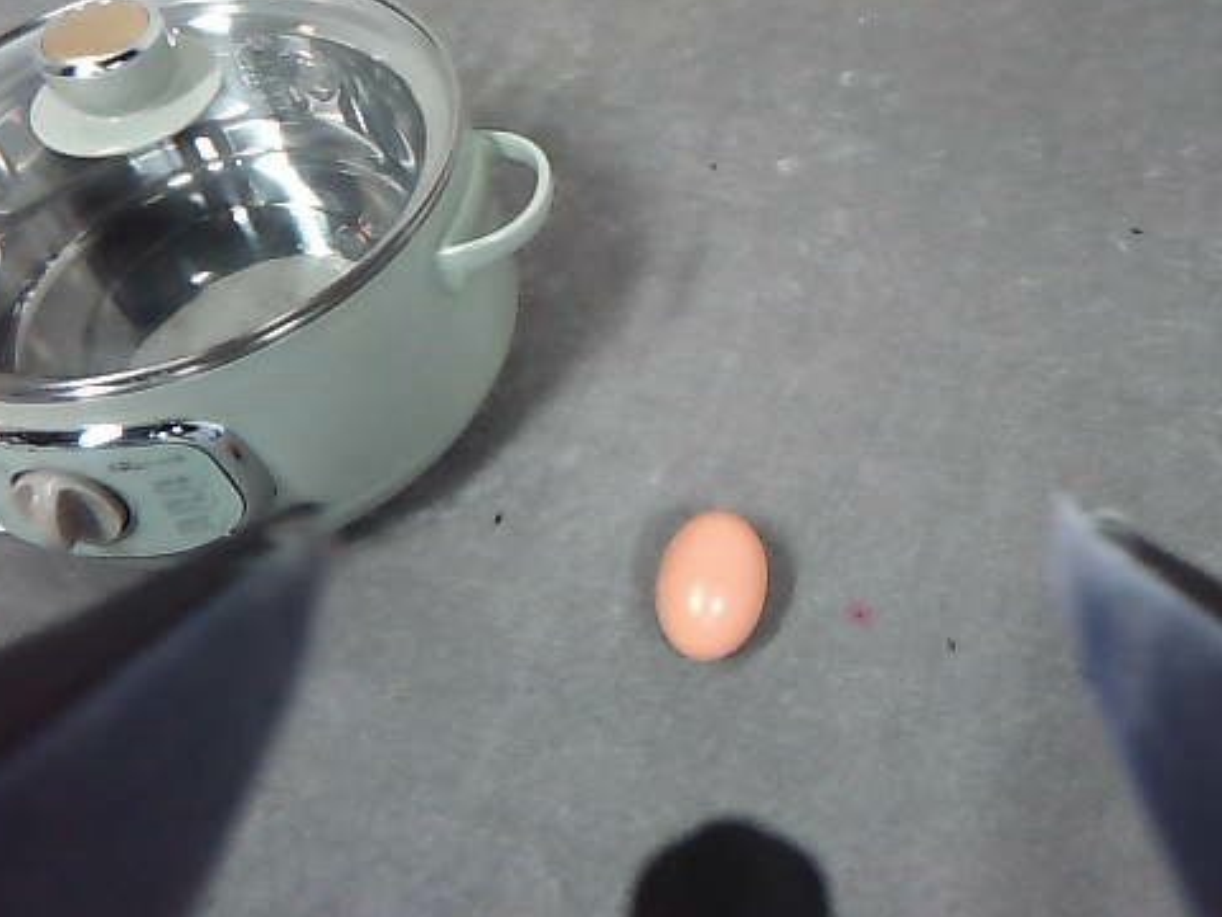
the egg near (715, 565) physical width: 4cm
